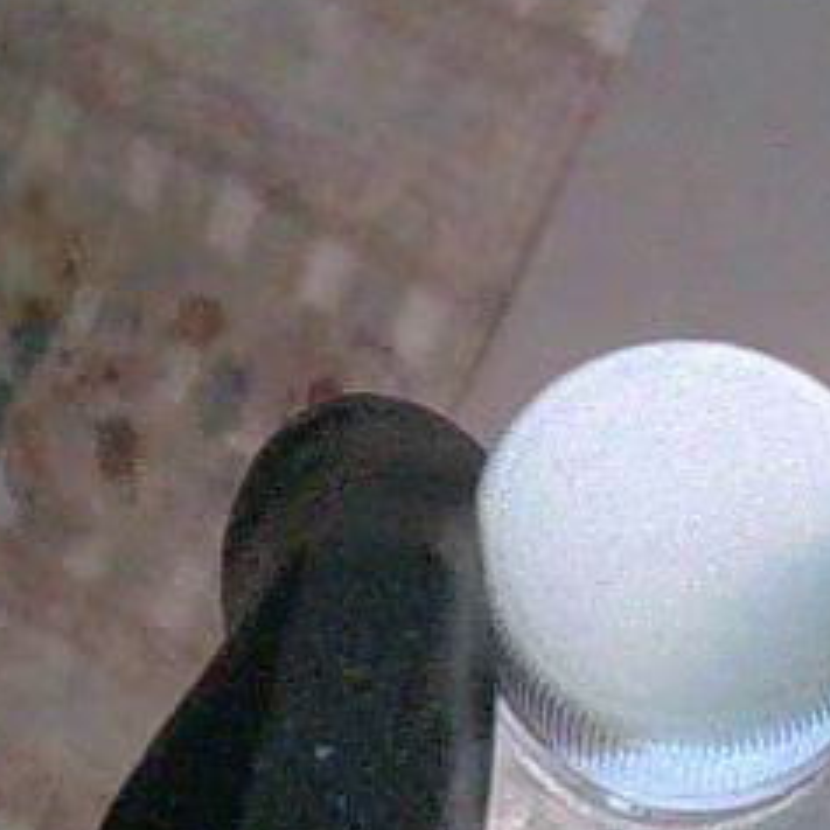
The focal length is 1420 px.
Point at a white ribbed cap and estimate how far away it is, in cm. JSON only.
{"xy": [695, 569], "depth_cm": 8.5}
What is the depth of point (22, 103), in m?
0.704
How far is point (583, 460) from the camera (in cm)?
8.9
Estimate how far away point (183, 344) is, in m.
0.697
